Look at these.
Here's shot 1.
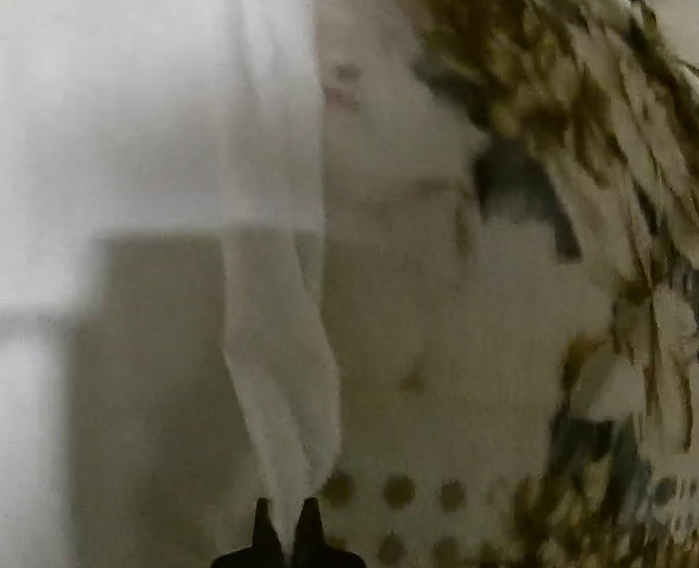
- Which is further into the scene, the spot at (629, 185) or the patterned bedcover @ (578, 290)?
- the spot at (629, 185)
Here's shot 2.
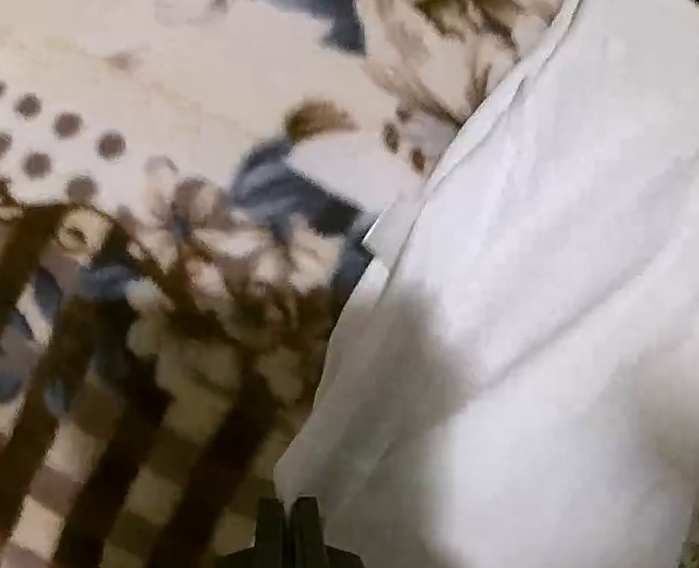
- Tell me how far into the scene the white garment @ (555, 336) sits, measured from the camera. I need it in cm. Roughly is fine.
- about 19 cm
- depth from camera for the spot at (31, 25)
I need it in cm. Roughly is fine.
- about 16 cm
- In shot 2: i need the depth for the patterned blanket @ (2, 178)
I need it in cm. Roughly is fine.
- about 14 cm
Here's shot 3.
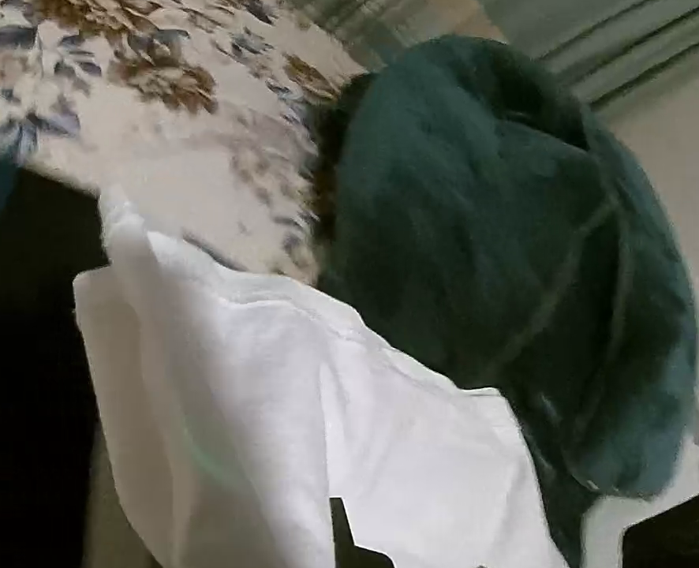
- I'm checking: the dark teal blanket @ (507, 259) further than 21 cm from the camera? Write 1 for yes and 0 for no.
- 1
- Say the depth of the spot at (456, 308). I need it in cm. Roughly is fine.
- about 46 cm
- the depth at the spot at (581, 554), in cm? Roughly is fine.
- about 70 cm
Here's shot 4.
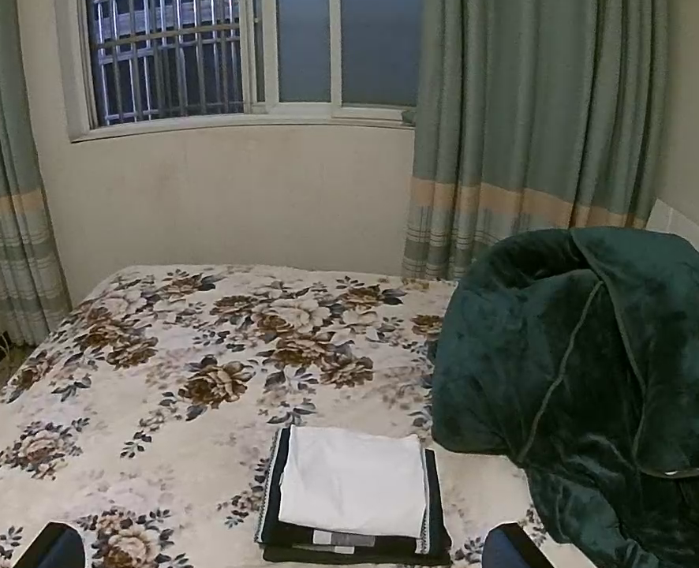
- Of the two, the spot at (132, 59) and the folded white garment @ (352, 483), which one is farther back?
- the spot at (132, 59)
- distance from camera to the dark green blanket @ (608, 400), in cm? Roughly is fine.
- about 87 cm
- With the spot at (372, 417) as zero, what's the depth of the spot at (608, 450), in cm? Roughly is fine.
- about -18 cm
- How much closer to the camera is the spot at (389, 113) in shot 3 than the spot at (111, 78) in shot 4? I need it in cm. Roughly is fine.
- 119 cm
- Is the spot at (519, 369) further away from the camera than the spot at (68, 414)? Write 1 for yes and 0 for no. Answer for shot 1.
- 1
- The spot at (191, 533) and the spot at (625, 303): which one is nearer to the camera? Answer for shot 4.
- the spot at (191, 533)
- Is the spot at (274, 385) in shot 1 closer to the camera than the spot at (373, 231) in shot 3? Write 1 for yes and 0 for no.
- 1
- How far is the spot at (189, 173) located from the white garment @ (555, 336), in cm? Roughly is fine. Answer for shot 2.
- about 16 cm
